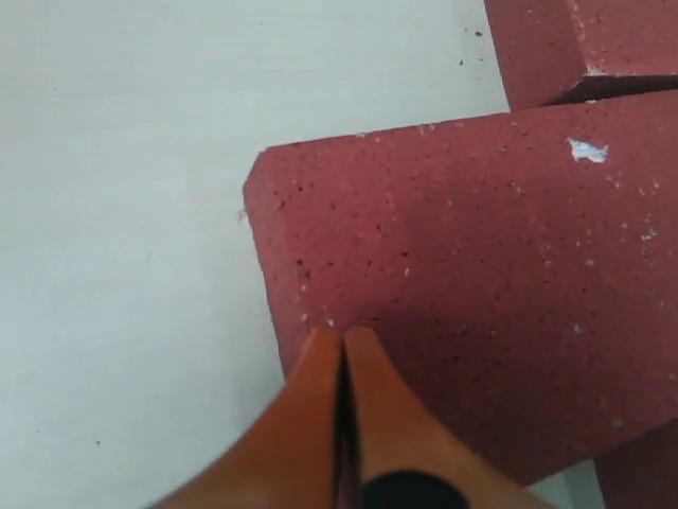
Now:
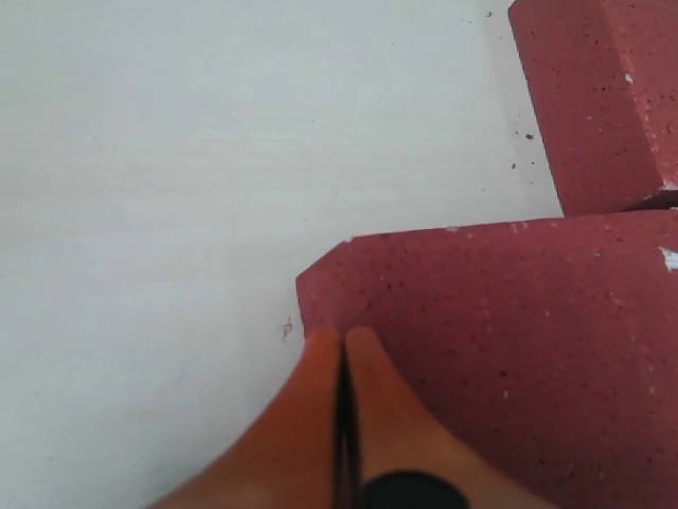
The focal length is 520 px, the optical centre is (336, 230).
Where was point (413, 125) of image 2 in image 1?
[362, 27]
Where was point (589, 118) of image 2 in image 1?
[530, 11]
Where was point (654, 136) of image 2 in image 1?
[582, 25]
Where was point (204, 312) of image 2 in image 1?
[167, 201]
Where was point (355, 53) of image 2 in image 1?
out of view
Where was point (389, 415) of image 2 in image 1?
on the gripper
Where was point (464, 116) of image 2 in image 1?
[413, 15]
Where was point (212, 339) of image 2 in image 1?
[175, 224]
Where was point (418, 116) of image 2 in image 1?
[367, 17]
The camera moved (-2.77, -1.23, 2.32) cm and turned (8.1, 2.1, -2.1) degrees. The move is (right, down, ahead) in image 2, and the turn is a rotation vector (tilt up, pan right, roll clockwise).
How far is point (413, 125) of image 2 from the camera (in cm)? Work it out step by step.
Same point in image 1: (362, 27)
Lens distortion: small
Corrected for the turn = (362, 27) rotated by (-8.1, -2.1, 2.1) degrees = (348, 109)
Shift in x = 348 - 413 = -65 px
Pixels from centre = 348 - 336 = 12 px
Depth = (focal length · move right - pixels from centre · move ahead) / shift = (520 · (-2.77) - 12 · 2.32) / (-65) = (-1440.4 - 27.84) / (-65) = -1468.24 / (-65) = 22.6 cm
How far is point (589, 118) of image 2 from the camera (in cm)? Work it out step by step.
Same point in image 1: (530, 11)
Lens distortion: small
Corrected for the turn = (530, 11) rotated by (-8.1, -2.1, 2.1) degrees = (506, 102)
Shift in x = 506 - 589 = -83 px
Pixels from centre = 506 - 336 = 170 px
Depth = (focal length · move right - pixels from centre · move ahead) / shift = (520 · (-2.77) - 170 · 2.32) / (-83) = (-1440.4 - 394.4) / (-83) = -1834.8 / (-83) = 22.1 cm
